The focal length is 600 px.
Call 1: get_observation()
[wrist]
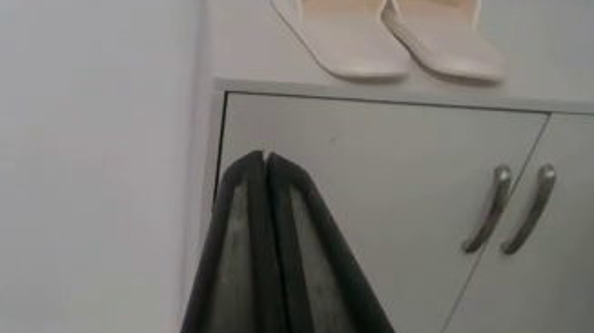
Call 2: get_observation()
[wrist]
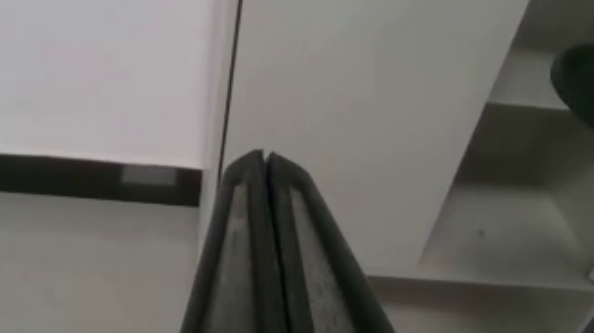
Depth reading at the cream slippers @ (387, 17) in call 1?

about 0.458 m

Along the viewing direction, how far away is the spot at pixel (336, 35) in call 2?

about 0.469 m

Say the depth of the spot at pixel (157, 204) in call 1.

about 0.713 m

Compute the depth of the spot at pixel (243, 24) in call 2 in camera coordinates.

about 0.451 m

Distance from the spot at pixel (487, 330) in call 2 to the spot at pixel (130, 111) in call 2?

about 0.523 m

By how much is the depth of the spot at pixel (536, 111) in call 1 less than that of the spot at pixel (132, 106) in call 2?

0.299 m

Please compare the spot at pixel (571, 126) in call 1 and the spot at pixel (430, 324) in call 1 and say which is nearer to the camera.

the spot at pixel (571, 126) in call 1

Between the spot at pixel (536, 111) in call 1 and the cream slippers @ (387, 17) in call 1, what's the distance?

about 0.125 m

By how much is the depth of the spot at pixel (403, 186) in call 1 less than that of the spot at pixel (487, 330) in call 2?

0.318 m

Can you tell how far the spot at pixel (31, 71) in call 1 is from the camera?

about 0.599 m

